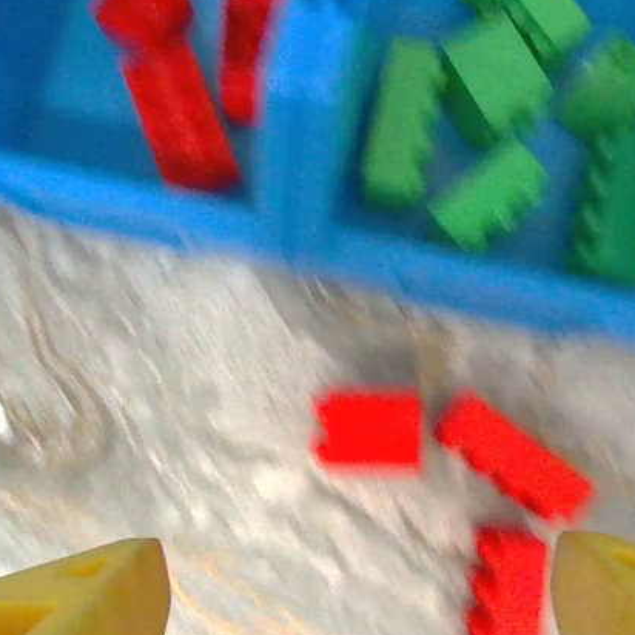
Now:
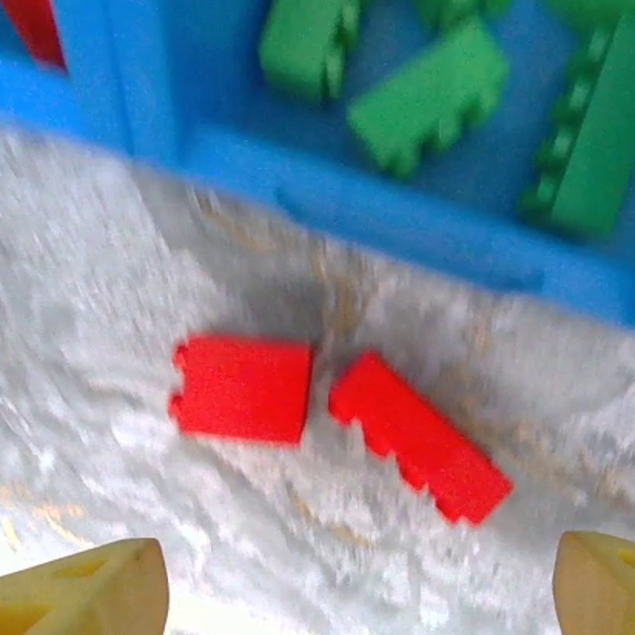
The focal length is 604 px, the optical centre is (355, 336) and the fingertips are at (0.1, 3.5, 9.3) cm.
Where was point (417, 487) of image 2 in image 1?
[512, 499]
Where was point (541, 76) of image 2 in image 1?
[562, 174]
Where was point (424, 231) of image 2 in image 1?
[503, 292]
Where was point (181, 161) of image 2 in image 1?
[330, 255]
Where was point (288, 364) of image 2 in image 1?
[406, 406]
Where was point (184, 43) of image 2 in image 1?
[333, 171]
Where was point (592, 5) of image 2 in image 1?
[597, 122]
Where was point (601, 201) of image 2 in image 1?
[630, 257]
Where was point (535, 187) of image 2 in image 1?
[577, 252]
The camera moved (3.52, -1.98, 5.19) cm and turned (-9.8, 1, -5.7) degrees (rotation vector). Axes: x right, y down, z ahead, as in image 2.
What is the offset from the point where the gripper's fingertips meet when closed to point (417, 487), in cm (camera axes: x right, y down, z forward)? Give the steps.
Match in image 1: (512, 499)
Lens distortion: small
Corrected for the turn = (512, 499) rotated by (9.8, -1, 5.7) degrees = (485, 405)
Parallax in y = 405 - 487 = -82 px
Pixels from centre = 405 - 336 = 69 px
Depth = (focal length * move down - pixels from centre * move ahead) / parallax = (604 * (-1.98) - 69 * 5.19) / (-82) = (-1195.92 - 358.11) / (-82) = -1554.03 / (-82) = 19.0 cm
Right of the camera = (x - centre x) * depth / focal length = (417 - 355) * 19.0 / 604 = 2.0 cm
Down from the camera = (y - centre y) * depth / focal length = (487 - 336) * 19.0 / 604 = 4.8 cm
Offset = (right, down, depth) - fingertips = (2.0, 4.8, 19.0) - (0.1, 3.5, 9.3) = (1.9, 1.3, 9.7) cm
Between the fingers? no
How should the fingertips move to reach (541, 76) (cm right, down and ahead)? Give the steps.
Match in image 1: (562, 174)
Lens distortion: small
Corrected for the turn = (562, 174) rotated by (9.8, -1, 5.7) degrees = (584, 81)
Parallax in x = 584 - 541 = 43 px
Pixels from centre = 584 - 355 = 229 px
Depth = (focal length * move right - pixels from centre * move ahead) / parallax = (604 * 3.52 - 229 * 5.19) / 43 = (2126.08 - 1188.51) / 43 = 937.57 / 43 = 21.8 cm
Right of the camera = (x - centre x) * depth / focal length = (541 - 355) * 21.8 / 604 = 6.7 cm
Down from the camera = (y - centre y) * depth / focal length = (76 - 336) * 21.8 / 604 = -9.4 cm
Offset = (right, down, depth) - fingertips = (6.7, -9.4, 21.8) - (0.1, 3.5, 9.3) = (6.6, -12.9, 12.5) cm
Between the fingers? no
